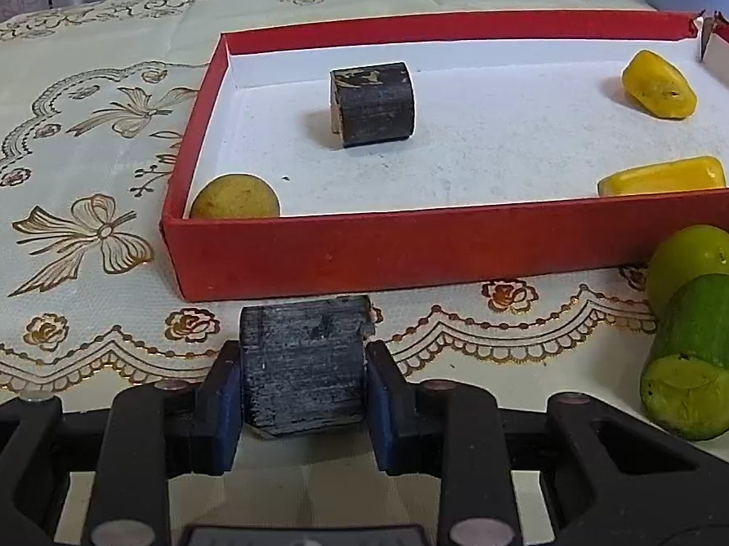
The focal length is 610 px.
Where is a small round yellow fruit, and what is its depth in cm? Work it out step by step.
Position in the image: (238, 195)
Edge pixels: (196, 196), (276, 196)
Span in the image = 276 - 196 = 80 px
Real span ≈ 2.8 cm
Depth = focal length * real span / span in the image = 610 * 2.8 / 80 = 21.4 cm
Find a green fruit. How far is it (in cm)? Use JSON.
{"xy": [697, 379], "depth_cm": 13.2}
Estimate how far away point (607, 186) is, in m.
0.21
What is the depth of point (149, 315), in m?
0.20
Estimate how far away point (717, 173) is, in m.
0.19
